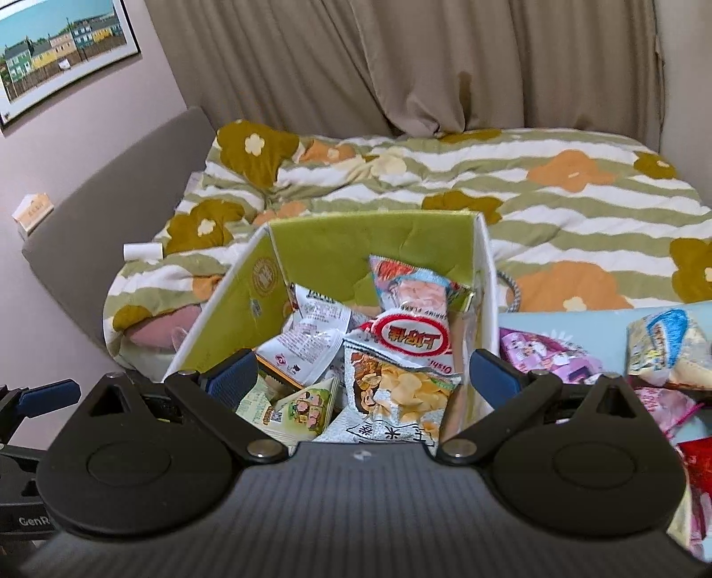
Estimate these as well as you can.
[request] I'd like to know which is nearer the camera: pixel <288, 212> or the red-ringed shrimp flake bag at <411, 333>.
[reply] red-ringed shrimp flake bag at <411, 333>
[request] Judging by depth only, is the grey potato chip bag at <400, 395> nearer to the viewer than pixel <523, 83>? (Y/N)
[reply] Y
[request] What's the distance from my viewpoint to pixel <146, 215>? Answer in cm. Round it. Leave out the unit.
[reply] 107
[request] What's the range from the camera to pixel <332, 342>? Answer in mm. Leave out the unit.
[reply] 312
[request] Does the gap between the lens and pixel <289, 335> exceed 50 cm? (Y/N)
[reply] N
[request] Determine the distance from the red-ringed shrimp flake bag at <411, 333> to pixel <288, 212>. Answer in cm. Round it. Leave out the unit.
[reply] 83
